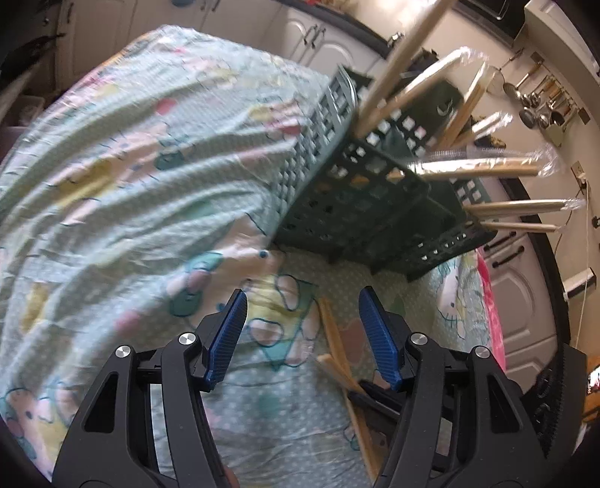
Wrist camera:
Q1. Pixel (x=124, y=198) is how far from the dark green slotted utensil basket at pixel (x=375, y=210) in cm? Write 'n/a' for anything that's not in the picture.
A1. 17

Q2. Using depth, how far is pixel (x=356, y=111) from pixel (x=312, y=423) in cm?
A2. 18

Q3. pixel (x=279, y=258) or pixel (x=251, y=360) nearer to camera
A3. pixel (x=251, y=360)

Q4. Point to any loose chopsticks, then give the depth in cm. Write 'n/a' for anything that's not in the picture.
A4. (x=336, y=334), 16 centimeters

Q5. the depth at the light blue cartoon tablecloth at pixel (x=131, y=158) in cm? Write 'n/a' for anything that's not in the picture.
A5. 14

